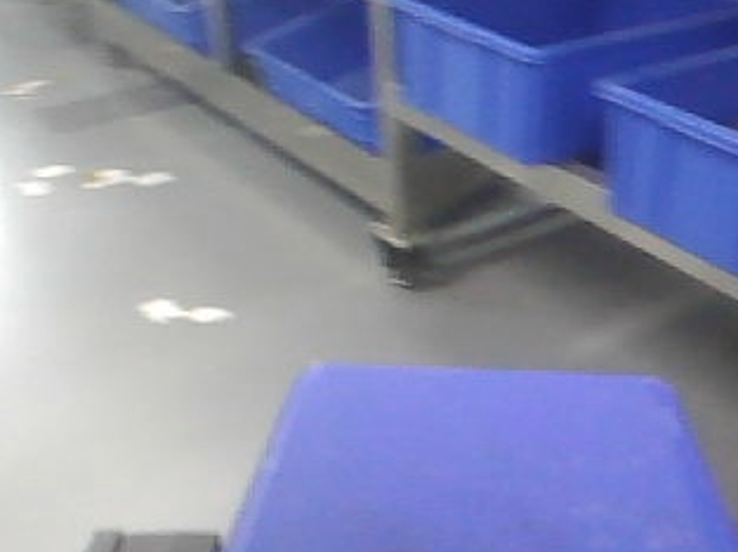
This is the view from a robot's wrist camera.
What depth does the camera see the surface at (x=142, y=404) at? It's roughly 1811 millimetres from the lens.
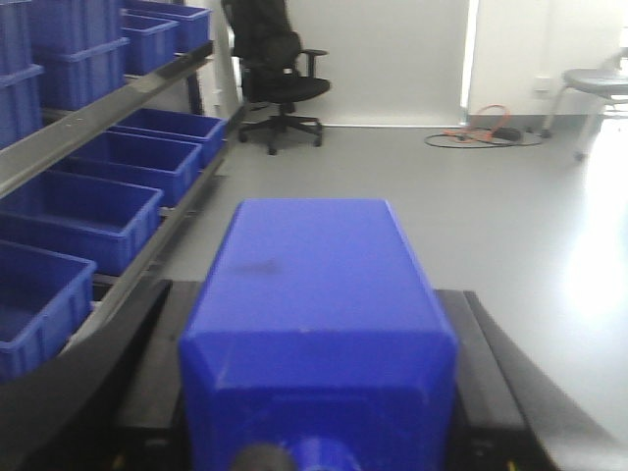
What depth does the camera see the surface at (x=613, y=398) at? It's roughly 1294 millimetres from the lens.
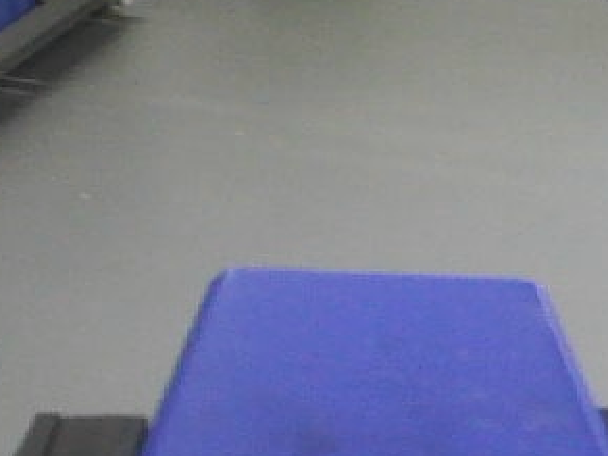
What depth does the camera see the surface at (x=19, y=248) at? It's roughly 1963 millimetres from the lens.
